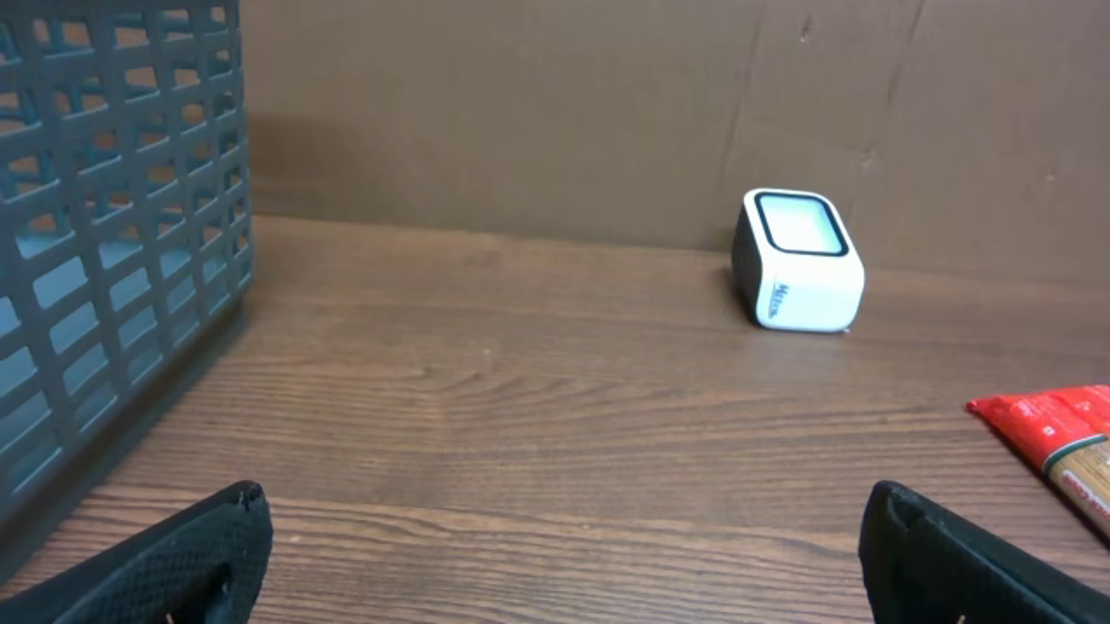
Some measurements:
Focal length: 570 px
Using clock directions with 12 straight ahead, is the red packet near (1058, 435) nearer 3 o'clock or 9 o'clock for someone in front of the camera facing it?
Answer: 9 o'clock
Is the red packet near (1058, 435) closer to the left or right edge of the photo?
Answer: right
